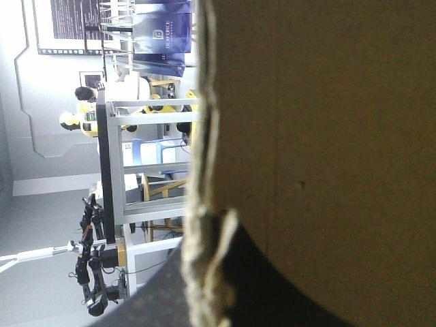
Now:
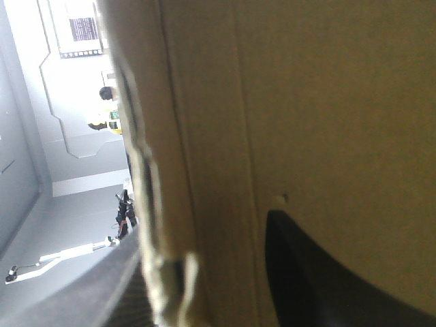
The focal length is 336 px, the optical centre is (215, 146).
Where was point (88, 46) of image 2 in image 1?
[69, 45]
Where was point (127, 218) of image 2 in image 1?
[92, 223]
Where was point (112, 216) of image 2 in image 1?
[76, 220]
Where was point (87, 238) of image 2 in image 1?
[46, 241]
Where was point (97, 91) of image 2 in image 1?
[73, 91]
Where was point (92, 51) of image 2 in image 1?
[73, 50]
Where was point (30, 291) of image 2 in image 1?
out of view
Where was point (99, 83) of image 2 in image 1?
[76, 83]
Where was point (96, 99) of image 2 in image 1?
[71, 99]
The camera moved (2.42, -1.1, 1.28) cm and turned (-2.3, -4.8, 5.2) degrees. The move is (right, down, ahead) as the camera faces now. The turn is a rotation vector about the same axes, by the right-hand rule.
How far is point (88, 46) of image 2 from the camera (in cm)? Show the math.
Match in image 1: (69, 45)
Lens distortion: small
Corrected for the turn = (69, 45) rotated by (2.3, 4.8, -5.2) degrees = (91, 46)
Shift in x = 91 - 88 = 3 px, too small to triangulate
Depth by eye ≈ 370.4 cm
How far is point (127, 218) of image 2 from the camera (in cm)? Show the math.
Match in image 1: (92, 223)
Lens distortion: small
Corrected for the turn = (92, 223) rotated by (2.3, 4.8, -5.2) degrees = (130, 216)
Shift in x = 130 - 127 = 3 px, too small to triangulate
Depth by eye ≈ 217.5 cm
